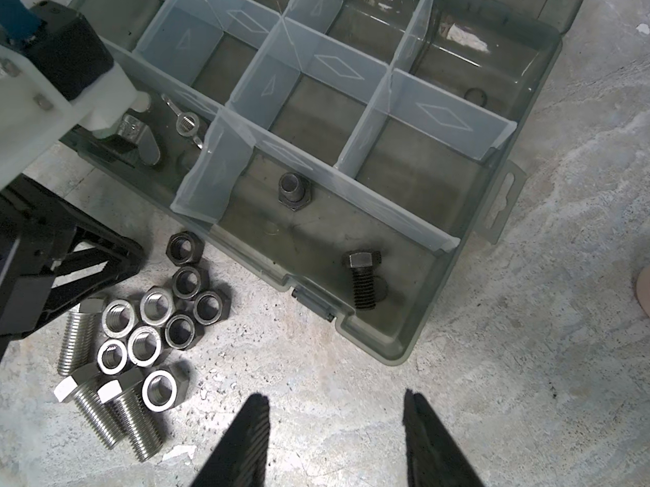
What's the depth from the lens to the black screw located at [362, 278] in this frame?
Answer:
Around 8.4 in
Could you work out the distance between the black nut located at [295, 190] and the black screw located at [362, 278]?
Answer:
Around 2.5 in
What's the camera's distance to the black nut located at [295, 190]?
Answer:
Around 8.4 in
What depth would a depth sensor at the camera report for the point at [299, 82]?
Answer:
Around 9.9 in
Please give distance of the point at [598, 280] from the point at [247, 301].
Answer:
Around 8.7 in
